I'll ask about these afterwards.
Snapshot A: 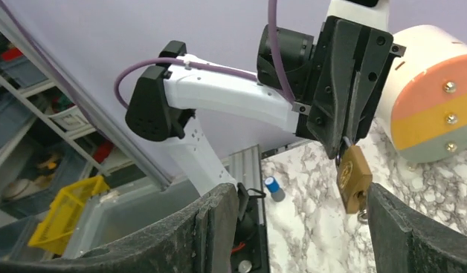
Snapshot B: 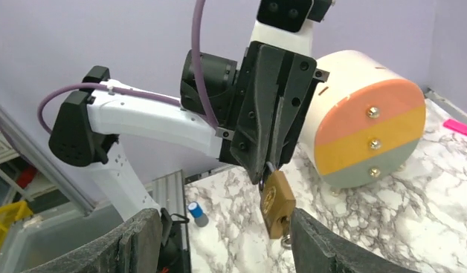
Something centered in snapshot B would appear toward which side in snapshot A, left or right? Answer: right
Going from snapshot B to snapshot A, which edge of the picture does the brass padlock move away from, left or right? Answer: left
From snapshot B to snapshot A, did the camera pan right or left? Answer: left
